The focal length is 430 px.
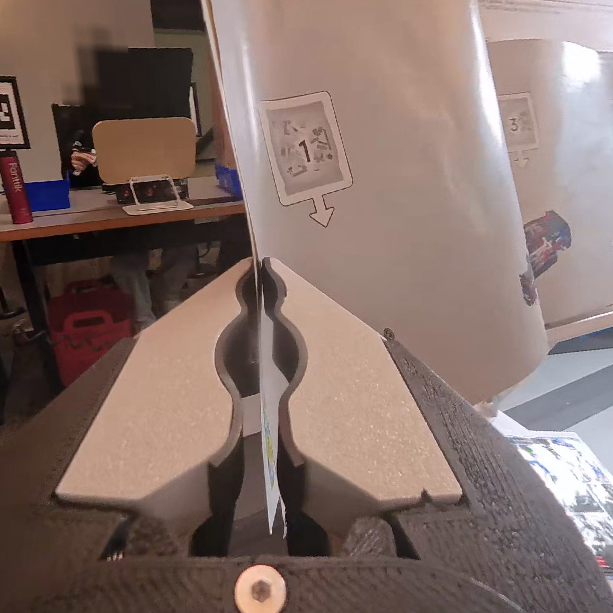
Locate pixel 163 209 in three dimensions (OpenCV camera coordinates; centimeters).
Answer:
(-49.5, -33.3, 141.6)

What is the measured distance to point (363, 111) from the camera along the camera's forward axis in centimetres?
18.6

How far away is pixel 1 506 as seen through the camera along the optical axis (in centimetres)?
5.9

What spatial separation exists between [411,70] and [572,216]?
19.1 cm

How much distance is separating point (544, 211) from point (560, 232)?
0.067 ft

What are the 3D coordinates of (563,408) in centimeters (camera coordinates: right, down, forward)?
(27.9, 11.2, 50.4)

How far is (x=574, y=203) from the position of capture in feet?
1.05

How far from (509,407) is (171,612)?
520 millimetres

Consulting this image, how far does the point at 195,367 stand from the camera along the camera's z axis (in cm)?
8.7

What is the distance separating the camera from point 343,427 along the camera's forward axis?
77mm

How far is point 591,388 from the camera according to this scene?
542mm

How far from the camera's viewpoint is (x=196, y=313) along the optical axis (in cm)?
10.2

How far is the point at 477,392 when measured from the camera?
21.2 cm

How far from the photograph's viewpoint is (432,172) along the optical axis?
20.0 cm

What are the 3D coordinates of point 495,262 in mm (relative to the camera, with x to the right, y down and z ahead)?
(88, -21, 213)
